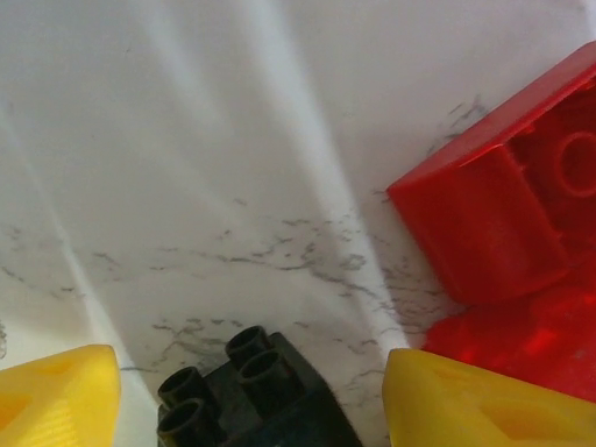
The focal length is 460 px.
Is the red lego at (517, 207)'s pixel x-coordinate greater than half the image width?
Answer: Yes
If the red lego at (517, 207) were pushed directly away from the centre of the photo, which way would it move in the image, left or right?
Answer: Right
